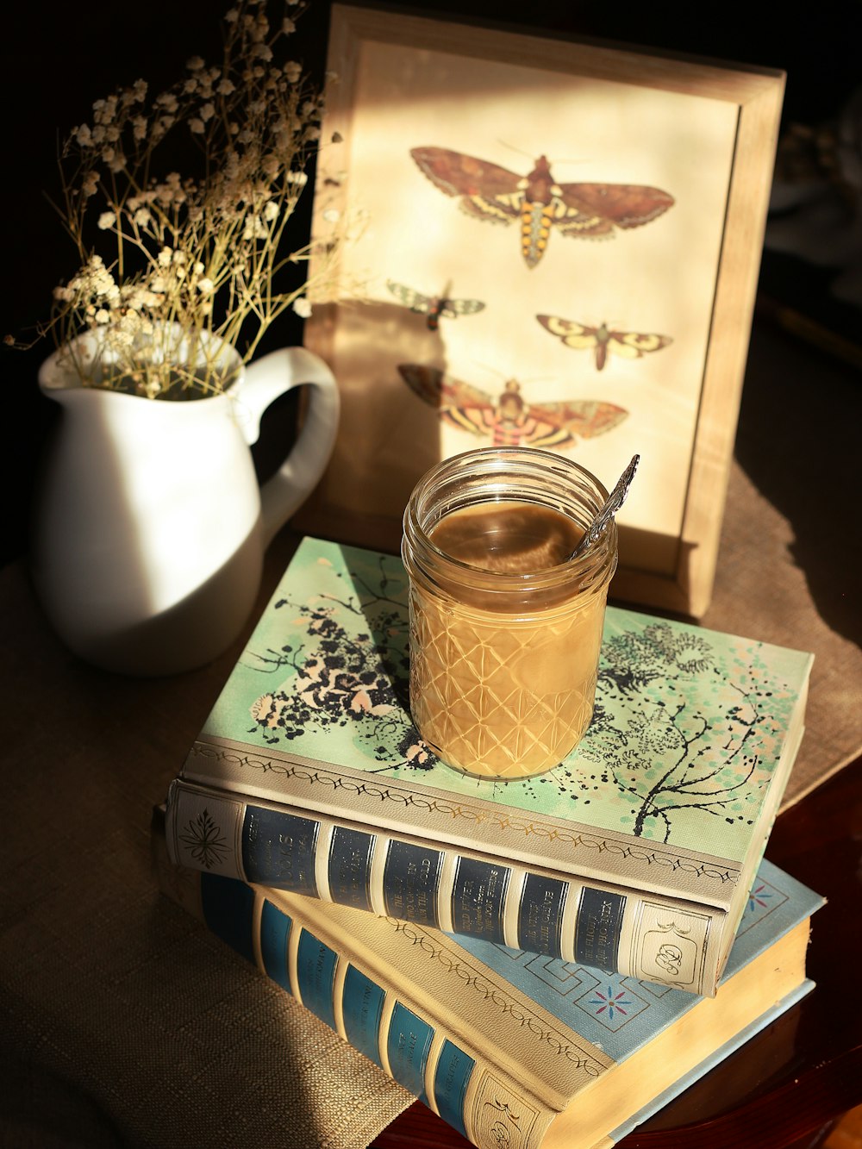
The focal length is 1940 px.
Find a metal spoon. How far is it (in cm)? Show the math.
Pixel: (607, 509)
Endpoints: (571, 561), (640, 455)
Size in the image = sqrt((640 - 571)^2 + (561 - 455)^2) = 126 px
Actual size: about 4.1 cm
Depth = focal length * actual size / size in the image = 1940 * 4.1 / 126 = 63.1 cm
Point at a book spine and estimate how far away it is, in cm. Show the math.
Pixel: (447, 889)
Endpoints: (167, 816), (719, 954)
Size in the image = sqrt((719 - 167)^2 + (954 - 816)^2) = 569 px
Actual size: about 18.9 cm
Depth = focal length * actual size / size in the image = 1940 * 18.9 / 569 = 64.4 cm
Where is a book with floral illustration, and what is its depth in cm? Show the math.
Pixel: (489, 841)
Endpoints: (195, 745), (774, 818)
Size in the image = sqrt((774 - 195)^2 + (818 - 745)^2) = 584 px
Actual size: about 19.8 cm
Depth = focal length * actual size / size in the image = 1940 * 19.8 / 584 = 65.8 cm
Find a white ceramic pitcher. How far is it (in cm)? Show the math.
Pixel: (167, 511)
Endpoints: (68, 645), (291, 348)
Size in the image = sqrt((291 - 68)^2 + (645 - 348)^2) = 371 px
Actual size: about 14.4 cm
Depth = focal length * actual size / size in the image = 1940 * 14.4 / 371 = 75.3 cm
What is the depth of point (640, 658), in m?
0.714
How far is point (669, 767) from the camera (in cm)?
66.9
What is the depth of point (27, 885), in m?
0.717
